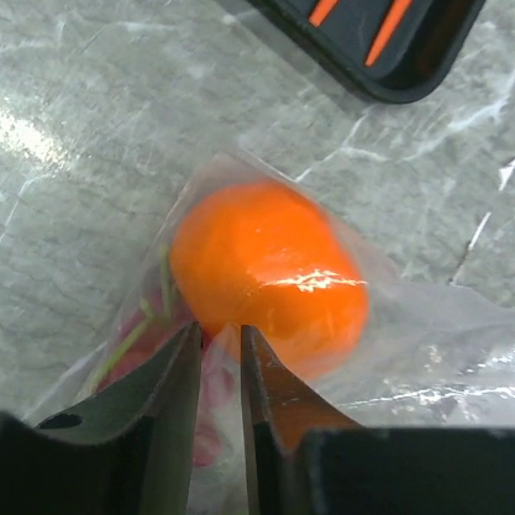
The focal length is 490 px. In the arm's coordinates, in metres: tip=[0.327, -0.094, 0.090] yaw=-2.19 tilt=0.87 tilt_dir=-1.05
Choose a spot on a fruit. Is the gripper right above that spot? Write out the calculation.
Fruit: at (258, 259)
Going straight down, the gripper lands at: (153, 301)
Error right in the picture ≈ 0.020 m
Error up in the picture ≈ 0.023 m
Picture right, in the arm's axes = (cos(yaw), sin(yaw)) = (cos(-2.19), sin(-2.19)) = (-0.580, -0.814)
Picture up, in the arm's axes = (-sin(yaw), cos(yaw)) = (0.814, -0.580)
Move = error right × picture right + error up × picture up = 0.020 × (-0.580, -0.814) + 0.023 × (0.814, -0.580) = (0.007, -0.030) m
New position = tip + move = (0.327, -0.094) + (0.007, -0.030) = (0.334, -0.124) m
Distance to move = √(0.007² + (-0.030)²) = 0.031 m
Lined up (within 0.02 m)? 0.031 ≥ 0.02, so no
